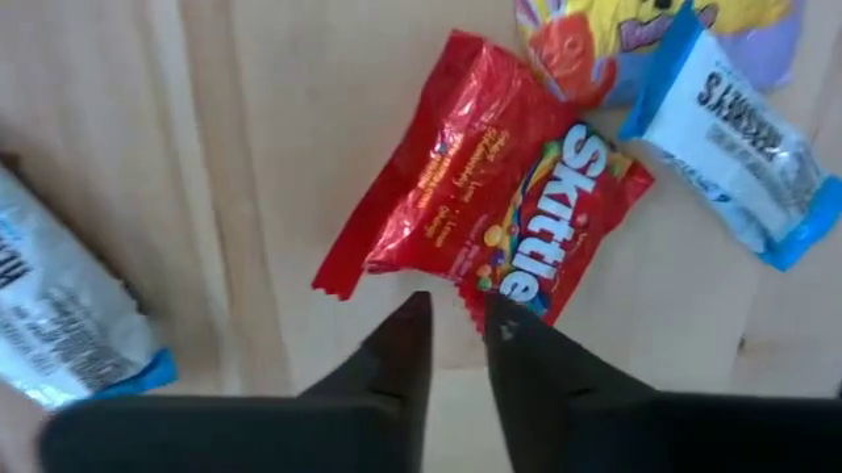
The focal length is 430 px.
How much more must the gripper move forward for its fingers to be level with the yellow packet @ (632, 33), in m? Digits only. 0.023
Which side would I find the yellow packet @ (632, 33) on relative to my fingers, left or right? right
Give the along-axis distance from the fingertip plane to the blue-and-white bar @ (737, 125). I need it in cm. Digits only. 1.8
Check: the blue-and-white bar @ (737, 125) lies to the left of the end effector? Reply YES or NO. NO
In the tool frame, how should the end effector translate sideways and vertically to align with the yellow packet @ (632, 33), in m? 0.043 to the right, 0.068 up
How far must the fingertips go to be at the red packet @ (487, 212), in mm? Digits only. 27
